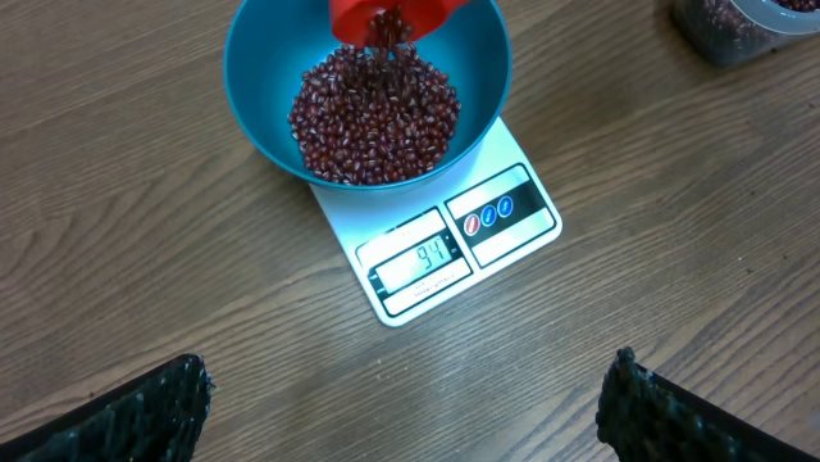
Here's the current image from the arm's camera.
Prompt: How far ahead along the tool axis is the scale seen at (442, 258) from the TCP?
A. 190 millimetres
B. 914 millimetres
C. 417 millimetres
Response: A. 190 millimetres

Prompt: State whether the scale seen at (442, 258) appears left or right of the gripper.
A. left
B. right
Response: B. right

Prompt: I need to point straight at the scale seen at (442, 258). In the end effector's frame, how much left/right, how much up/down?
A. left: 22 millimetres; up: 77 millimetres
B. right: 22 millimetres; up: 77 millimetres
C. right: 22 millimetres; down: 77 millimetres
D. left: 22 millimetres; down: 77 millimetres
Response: C. right: 22 millimetres; down: 77 millimetres

